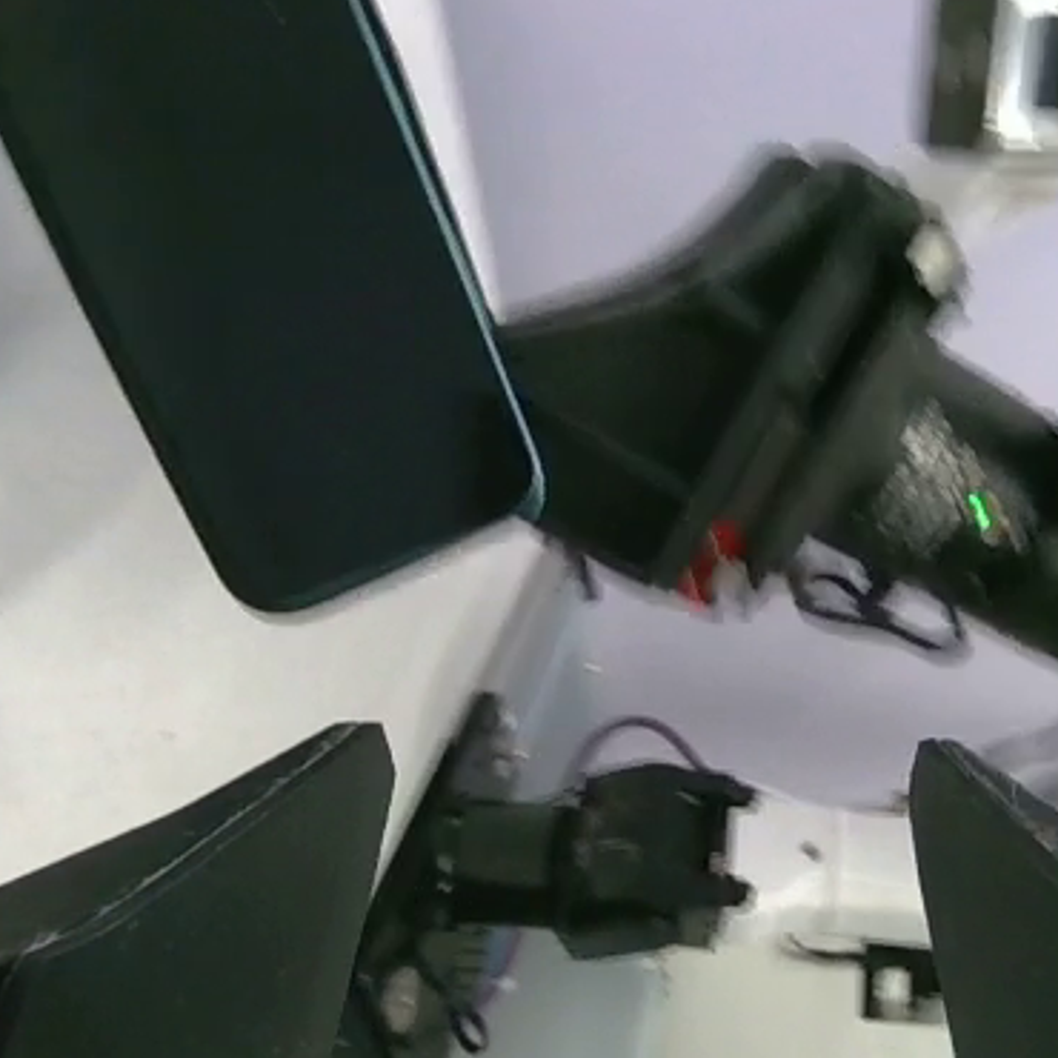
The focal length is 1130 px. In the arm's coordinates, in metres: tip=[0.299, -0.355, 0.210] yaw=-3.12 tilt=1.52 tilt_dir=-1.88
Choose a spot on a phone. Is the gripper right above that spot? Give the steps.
Phone: at (190, 84)
Going straight down, the gripper lands: left of the image
Offset right in the image ~ -0.001 m
Offset up in the image ~ 0.130 m
Image right, in the arm's axes = (cos(yaw), sin(yaw)) = (cos(-3.12), sin(-3.12)) = (-1.000, -0.022)
Image up, in the arm's axes = (-sin(yaw), cos(yaw)) = (0.022, -1.000)
Move = offset right * image right + offset up * image up = -0.001 * (-1.000, -0.022) + 0.130 * (0.022, -1.000) = (0.004, -0.130) m
Target = tip + move = (0.299, -0.355) + (0.004, -0.130) = (0.303, -0.485) m
Distance to move = sqrt(0.004**2 + (-0.130)**2) = 0.130 m
Lined up (within 0.02 m)? 0.130 >= 0.02, so no
